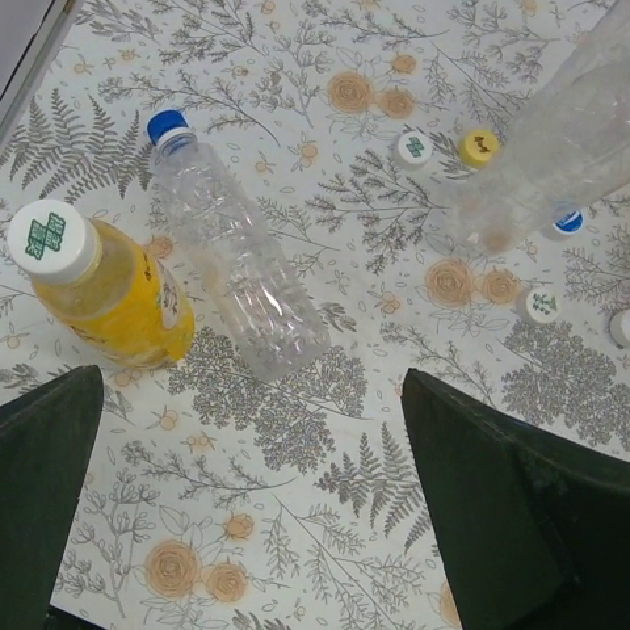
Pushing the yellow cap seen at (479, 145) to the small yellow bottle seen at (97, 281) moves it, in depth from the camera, closer
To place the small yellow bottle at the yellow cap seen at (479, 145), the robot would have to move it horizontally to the right in the image.
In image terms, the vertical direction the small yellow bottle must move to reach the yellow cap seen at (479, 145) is up.
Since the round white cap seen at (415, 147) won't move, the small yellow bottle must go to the right in the image to meet it.
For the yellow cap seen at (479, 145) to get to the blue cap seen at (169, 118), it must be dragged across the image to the left.
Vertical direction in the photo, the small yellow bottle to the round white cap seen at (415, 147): up.
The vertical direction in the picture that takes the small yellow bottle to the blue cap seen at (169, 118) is up.
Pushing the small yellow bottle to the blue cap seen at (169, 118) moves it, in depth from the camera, farther
